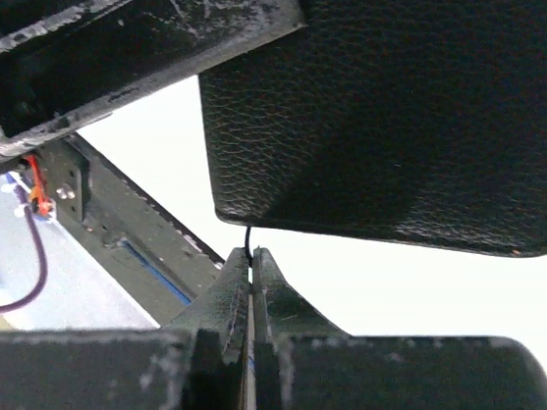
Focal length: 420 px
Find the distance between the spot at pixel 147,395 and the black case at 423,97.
Around 0.092 metres.
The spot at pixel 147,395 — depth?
Around 0.031 metres.
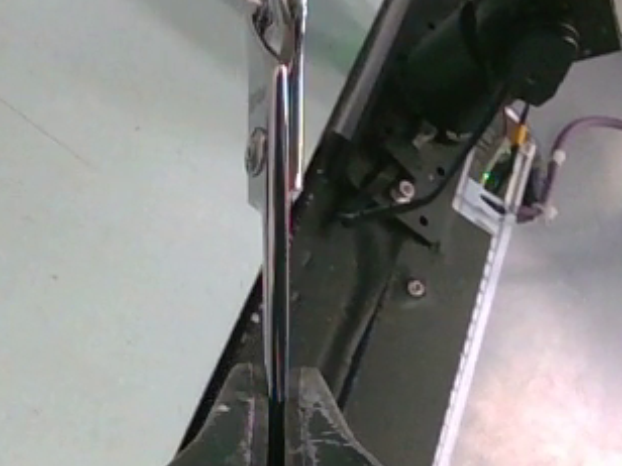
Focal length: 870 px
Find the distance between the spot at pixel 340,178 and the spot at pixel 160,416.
Around 0.169 metres.
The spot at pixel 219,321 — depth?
Around 0.407 metres.
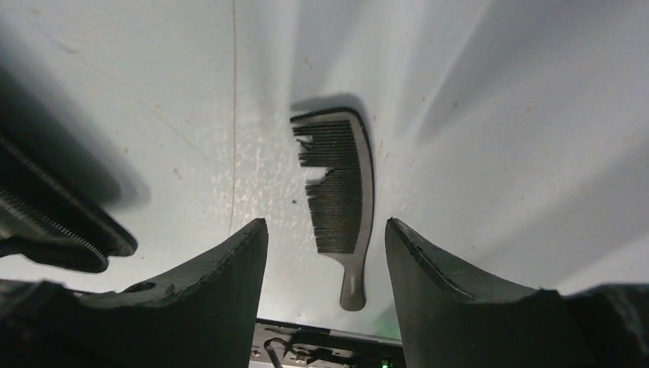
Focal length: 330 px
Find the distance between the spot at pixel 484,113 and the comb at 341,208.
Around 0.087 metres.
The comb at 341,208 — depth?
Around 0.187 metres.
